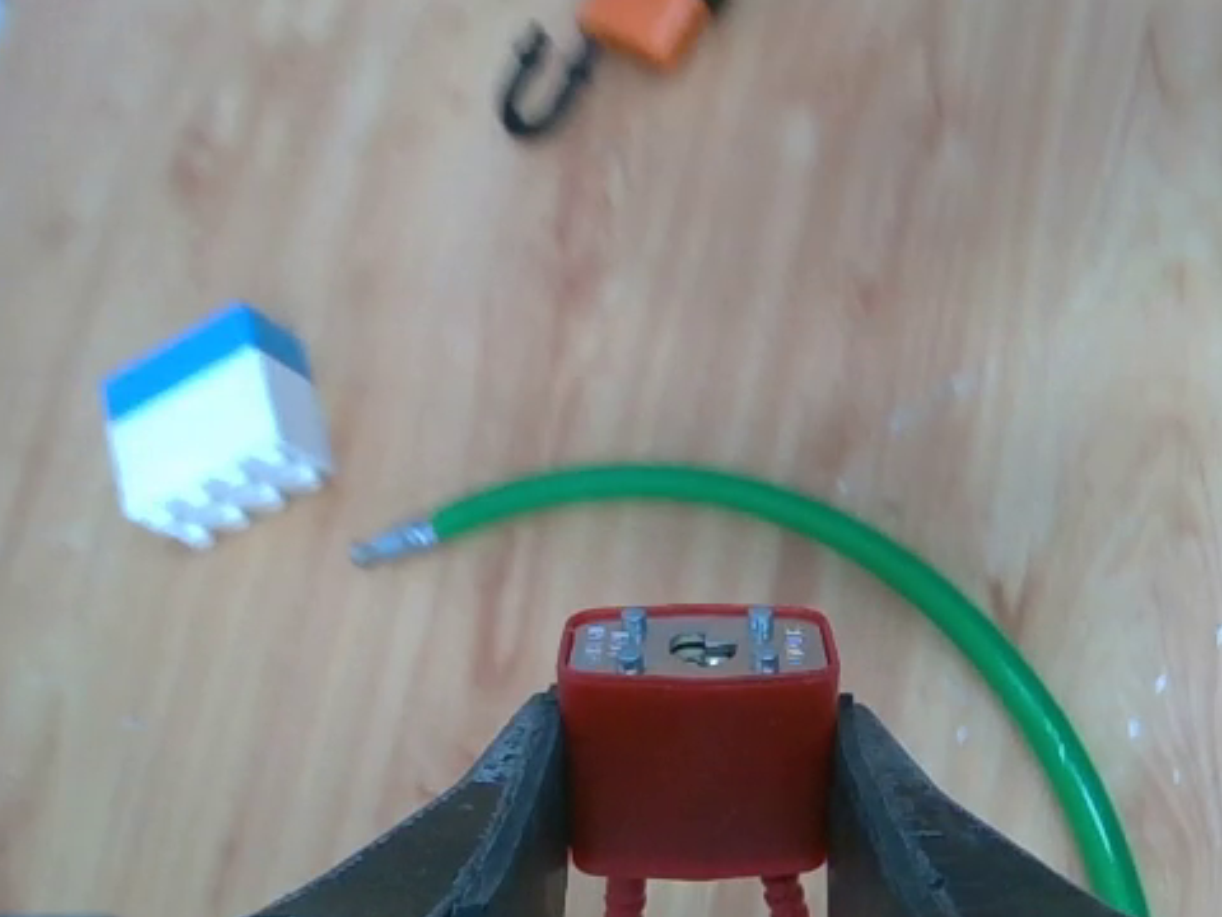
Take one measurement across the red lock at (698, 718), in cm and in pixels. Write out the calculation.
Physical size ≈ 3.4 cm
Edges: (698, 604), (698, 880)
Size in pixels = 880 − 604 = 276 px
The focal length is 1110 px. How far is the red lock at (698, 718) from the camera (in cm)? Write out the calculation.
Distance from the camera = focal length × physical size ÷ size in pixels = 1110 × 3.4 ÷ 276 = 13.7 cm
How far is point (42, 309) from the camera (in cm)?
45.9
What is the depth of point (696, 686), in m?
0.12
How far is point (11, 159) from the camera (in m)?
0.49
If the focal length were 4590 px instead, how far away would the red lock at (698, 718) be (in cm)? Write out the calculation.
Distance from the camera = focal length × physical size ÷ size in pixels = 4590 × 3.4 ÷ 276 = 56.5 cm
